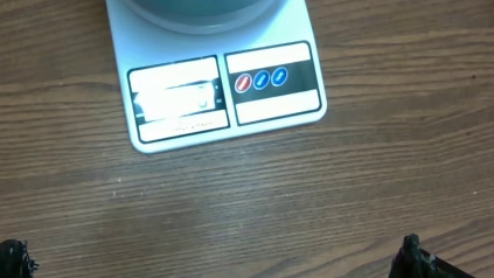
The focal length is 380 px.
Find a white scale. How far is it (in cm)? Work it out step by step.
Pixel: (221, 80)
Endpoints: (117, 60), (310, 27)
Apparent size = √((310 − 117)² + (60 − 27)²) = 196 px
True size ≈ 15.0 cm
Depth = focal length × true size ÷ apparent size = 380 × 15.0 ÷ 196 = 29.1 cm
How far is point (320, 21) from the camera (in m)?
0.322
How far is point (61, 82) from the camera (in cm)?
29.3
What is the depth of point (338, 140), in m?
0.306
